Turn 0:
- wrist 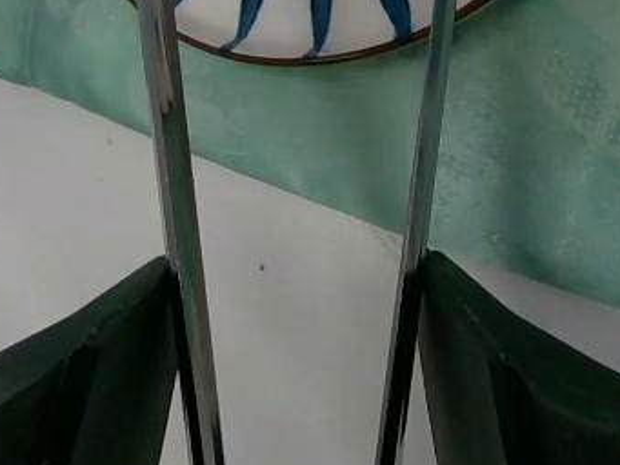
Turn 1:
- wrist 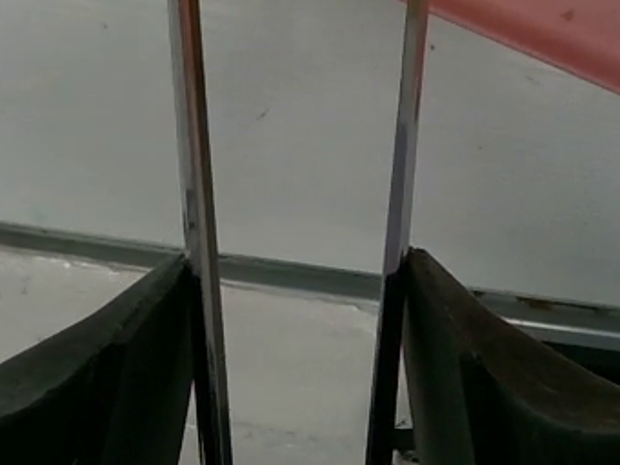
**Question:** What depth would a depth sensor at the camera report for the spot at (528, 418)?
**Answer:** The camera is 65 millimetres from the spot at (528, 418).

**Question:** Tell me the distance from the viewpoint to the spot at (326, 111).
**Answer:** 259 millimetres.

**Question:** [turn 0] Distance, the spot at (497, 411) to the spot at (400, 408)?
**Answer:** It's about 137 millimetres.

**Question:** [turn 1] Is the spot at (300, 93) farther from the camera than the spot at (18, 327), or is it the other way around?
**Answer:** It's the spot at (18, 327).

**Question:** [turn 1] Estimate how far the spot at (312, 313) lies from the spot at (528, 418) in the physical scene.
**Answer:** Roughly 247 millimetres in a straight line.

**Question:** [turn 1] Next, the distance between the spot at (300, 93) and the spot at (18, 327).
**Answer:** 175 millimetres or so.

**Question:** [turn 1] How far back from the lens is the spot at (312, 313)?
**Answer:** Looks like 311 millimetres.

